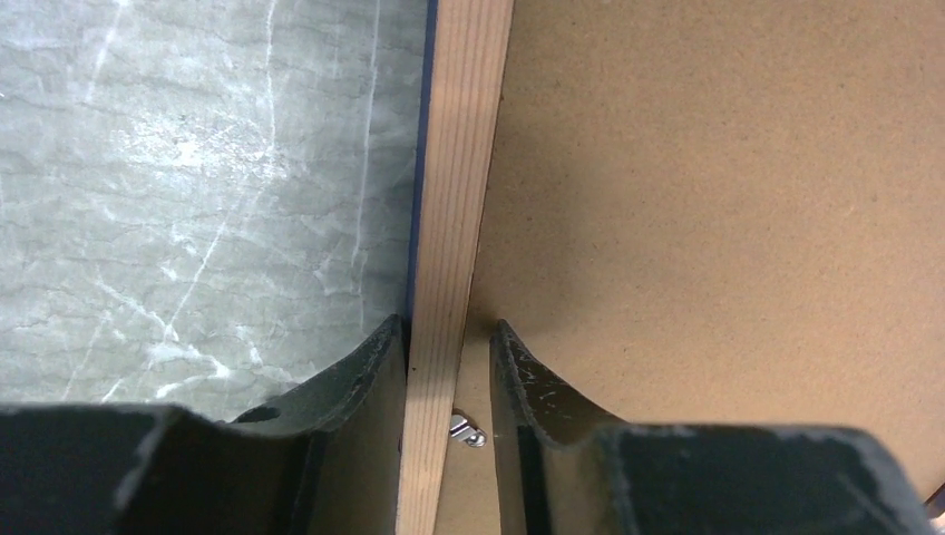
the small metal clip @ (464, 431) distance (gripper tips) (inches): 1.9
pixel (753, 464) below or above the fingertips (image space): below
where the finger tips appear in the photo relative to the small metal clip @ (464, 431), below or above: above
